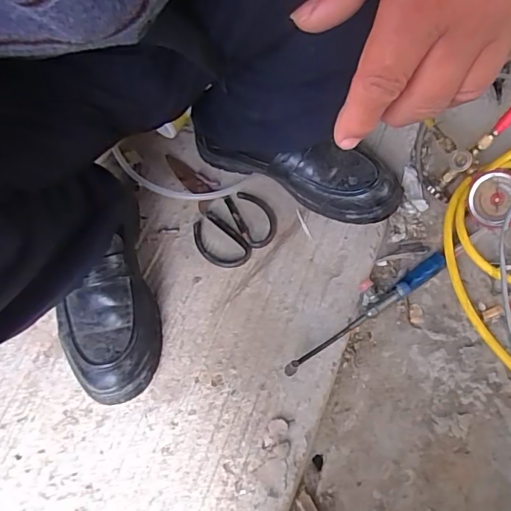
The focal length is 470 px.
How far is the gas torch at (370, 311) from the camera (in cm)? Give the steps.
Edges: (285, 371), (444, 257)
Real span ≈ 23.0 cm
Apparent span = √((444 - 285)² + (371 - 257)²) = 196 px
Depth = focal length · real span / apparent span = 470 · 23.0 / 196 = 55.2 cm
